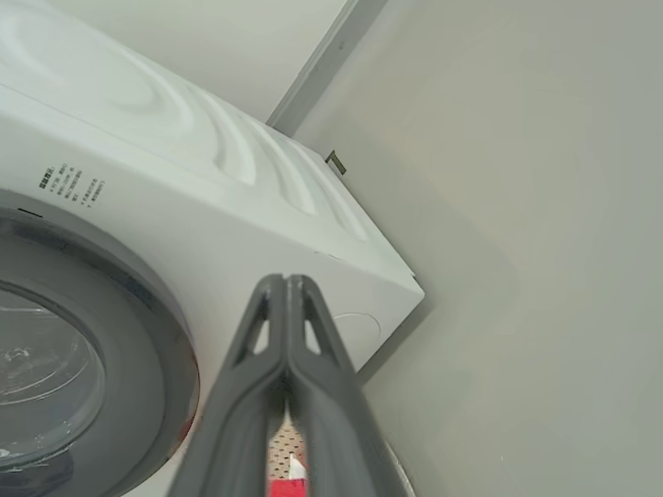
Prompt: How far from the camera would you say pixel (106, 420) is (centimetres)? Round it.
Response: 52 centimetres from the camera.

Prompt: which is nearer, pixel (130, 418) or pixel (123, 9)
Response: Pixel (130, 418) is closer.

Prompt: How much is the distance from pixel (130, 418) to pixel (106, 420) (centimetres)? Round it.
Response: I'd say 3 centimetres.

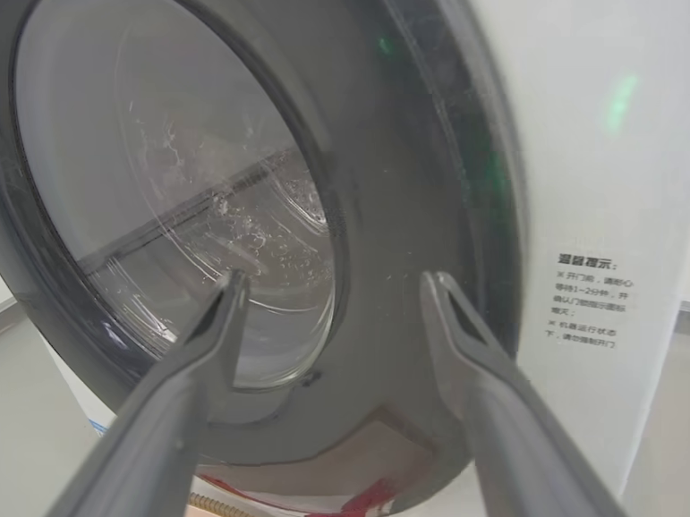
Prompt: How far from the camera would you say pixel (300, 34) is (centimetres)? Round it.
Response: 16 centimetres from the camera.

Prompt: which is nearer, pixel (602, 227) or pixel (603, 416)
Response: Pixel (602, 227) is closer.

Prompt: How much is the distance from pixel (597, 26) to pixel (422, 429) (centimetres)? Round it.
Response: I'd say 18 centimetres.

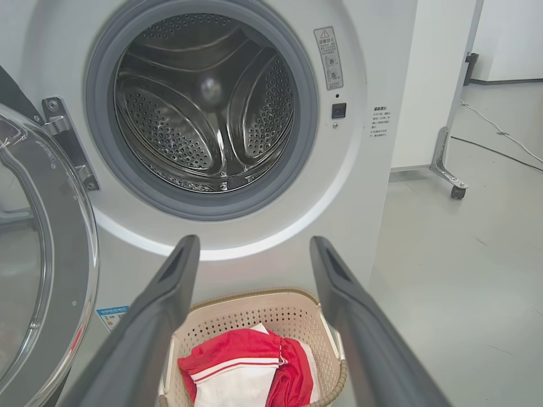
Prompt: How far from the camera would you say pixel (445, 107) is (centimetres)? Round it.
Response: 104 centimetres from the camera.

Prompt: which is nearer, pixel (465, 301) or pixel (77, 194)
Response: Pixel (77, 194) is closer.

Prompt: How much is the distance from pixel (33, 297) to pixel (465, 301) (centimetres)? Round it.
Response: I'd say 83 centimetres.

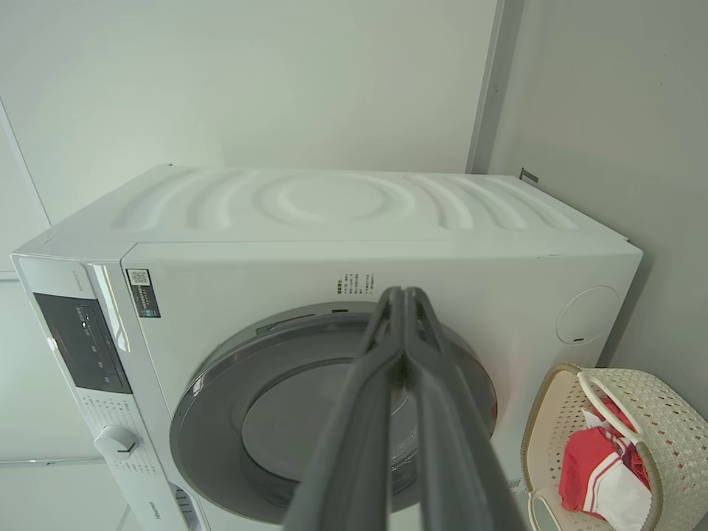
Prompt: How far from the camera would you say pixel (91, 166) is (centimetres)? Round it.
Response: 92 centimetres from the camera.

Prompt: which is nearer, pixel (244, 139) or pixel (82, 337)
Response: Pixel (82, 337) is closer.

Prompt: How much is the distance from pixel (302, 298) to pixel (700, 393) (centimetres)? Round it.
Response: I'd say 53 centimetres.

